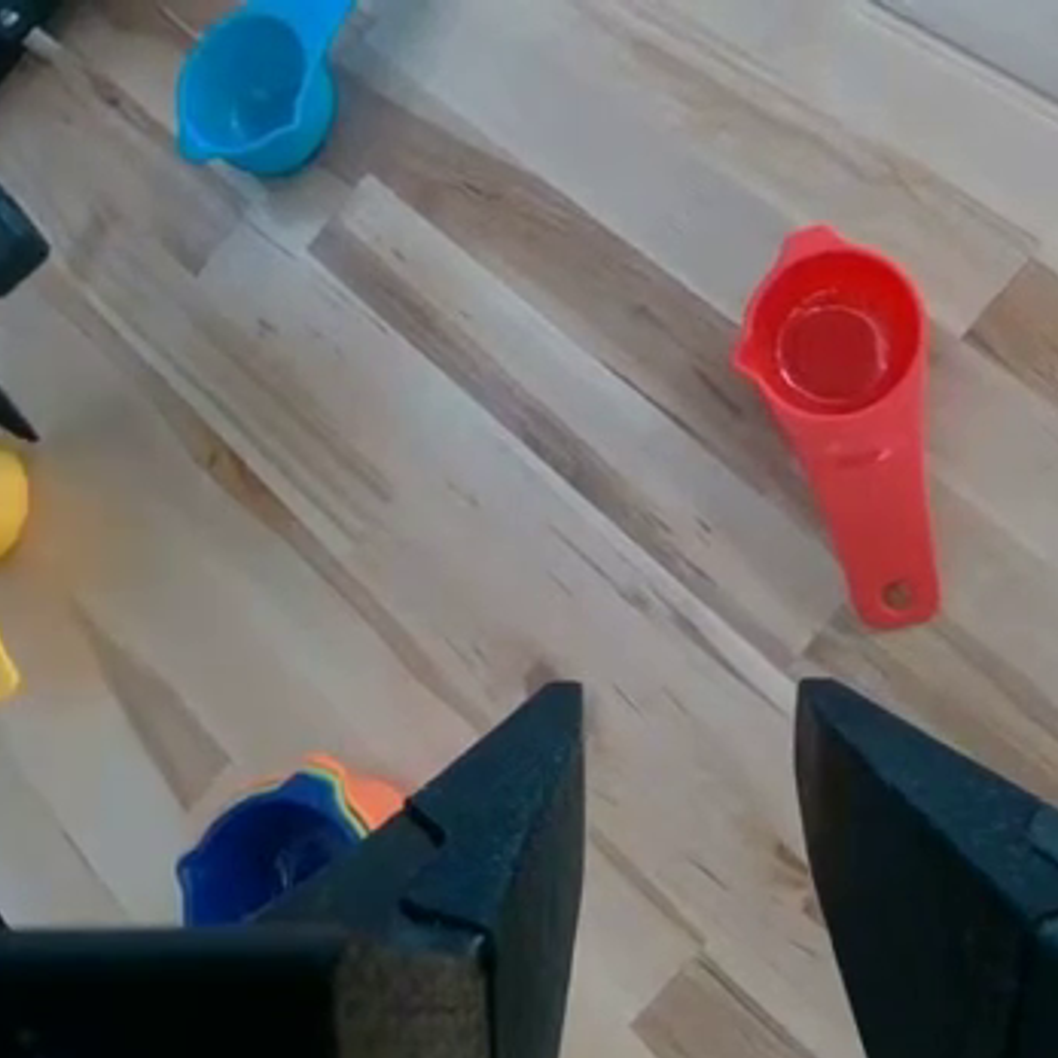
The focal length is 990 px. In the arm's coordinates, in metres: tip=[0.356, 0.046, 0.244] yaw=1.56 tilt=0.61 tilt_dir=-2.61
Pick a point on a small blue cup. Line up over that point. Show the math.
Small blue cup: at (260, 89)
Going straight down, the gripper lands at: (884, 711)
Offset right in the image: about -0.252 m
Offset up in the image: about 0.269 m
Image right, in the arm's axes = (cos(yaw), sin(yaw)) = (cos(1.56), sin(1.56)) = (0.011, 1.000)
Image up, in the arm's axes = (-sin(yaw), cos(yaw)) = (-1.000, 0.011)
Move = offset right * image right + offset up * image up = -0.252 * (0.011, 1.000) + 0.269 * (-1.000, 0.011) = (-0.272, -0.249) m
New position = tip + move = (0.356, 0.046) + (-0.272, -0.249) = (0.084, -0.203) m
Distance to move = sqrt((-0.272)^2 + (-0.249)^2) = 0.369 m
Lined up before the move (within 0.02 m)? 0.369 >= 0.02, so no
